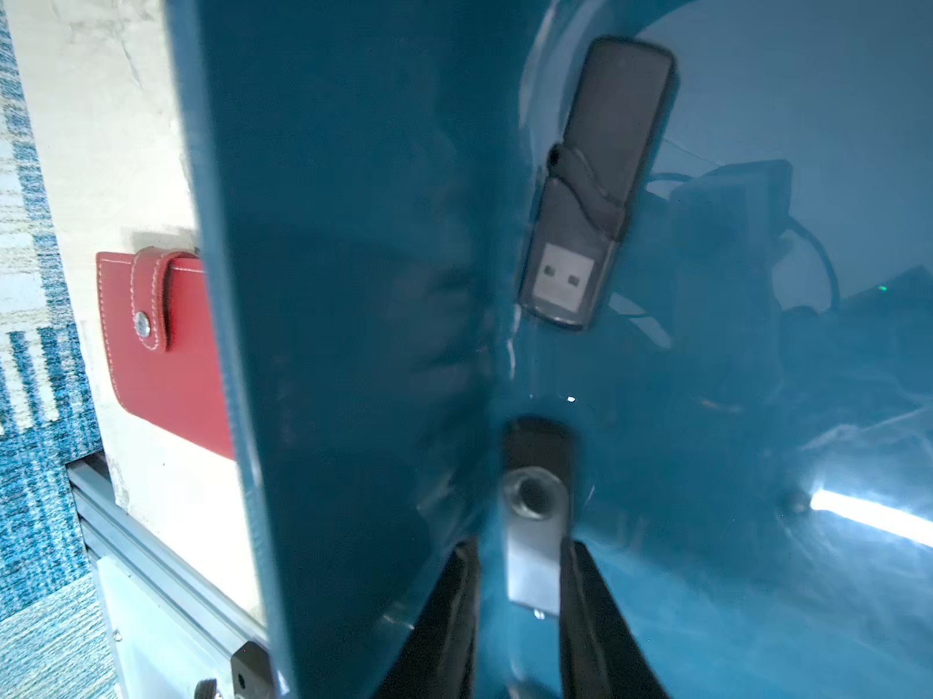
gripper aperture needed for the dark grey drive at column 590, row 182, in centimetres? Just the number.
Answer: 1.9
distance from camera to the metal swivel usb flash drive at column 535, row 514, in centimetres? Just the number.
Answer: 9.6
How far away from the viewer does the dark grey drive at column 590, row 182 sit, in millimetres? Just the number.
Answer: 76
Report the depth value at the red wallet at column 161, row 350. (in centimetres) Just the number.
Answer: 15.0
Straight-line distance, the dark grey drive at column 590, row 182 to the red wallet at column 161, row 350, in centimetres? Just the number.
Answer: 17.2
